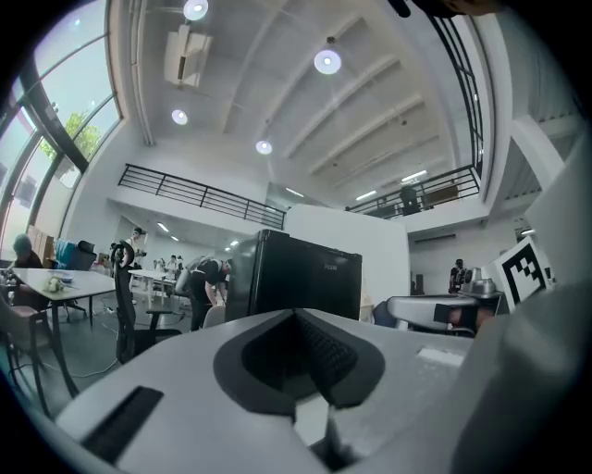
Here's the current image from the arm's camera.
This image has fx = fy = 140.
**Determine the distance from pixel (323, 189) to pixel (294, 133). I need it in cm. Just the number.**
279

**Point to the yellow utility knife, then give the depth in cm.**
no yellow utility knife visible

**dist pixel (407, 283) to pixel (240, 168) (cm)? Just the number.**
568

